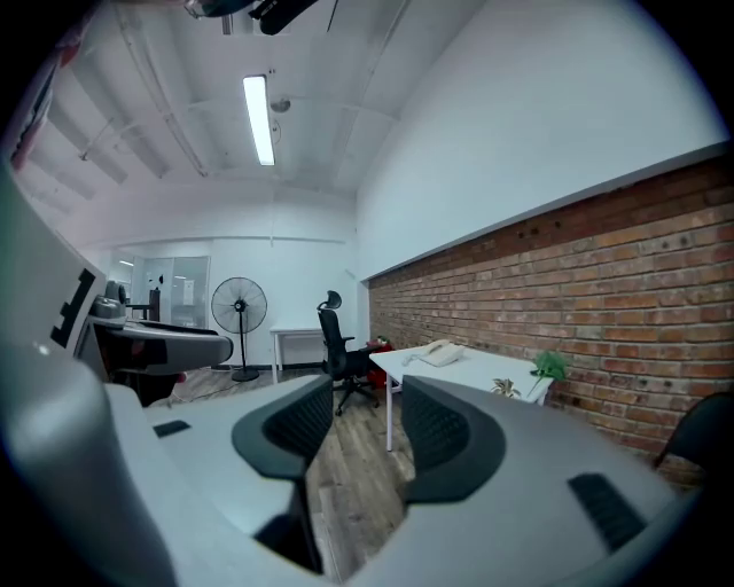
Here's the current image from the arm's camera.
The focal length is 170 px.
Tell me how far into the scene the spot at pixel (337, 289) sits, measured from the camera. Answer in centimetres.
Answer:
276 cm
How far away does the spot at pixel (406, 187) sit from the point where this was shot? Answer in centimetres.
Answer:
142 cm
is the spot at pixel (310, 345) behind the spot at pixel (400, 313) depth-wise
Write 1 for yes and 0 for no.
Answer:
1
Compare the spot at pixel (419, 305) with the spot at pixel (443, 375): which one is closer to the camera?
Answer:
The spot at pixel (443, 375)
